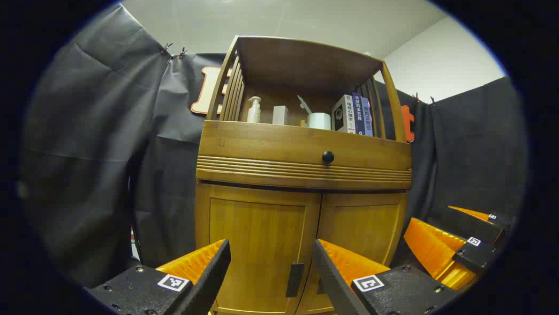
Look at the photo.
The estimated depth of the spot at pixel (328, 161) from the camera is 36.1 cm.
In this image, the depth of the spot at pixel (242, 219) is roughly 34.2 cm.
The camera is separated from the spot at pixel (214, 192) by 34.2 cm.
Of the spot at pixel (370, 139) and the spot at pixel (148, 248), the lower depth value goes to the spot at pixel (370, 139).
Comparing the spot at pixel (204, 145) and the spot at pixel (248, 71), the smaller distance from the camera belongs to the spot at pixel (204, 145).
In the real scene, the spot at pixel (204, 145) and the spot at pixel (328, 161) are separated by 27.1 cm, point to point.
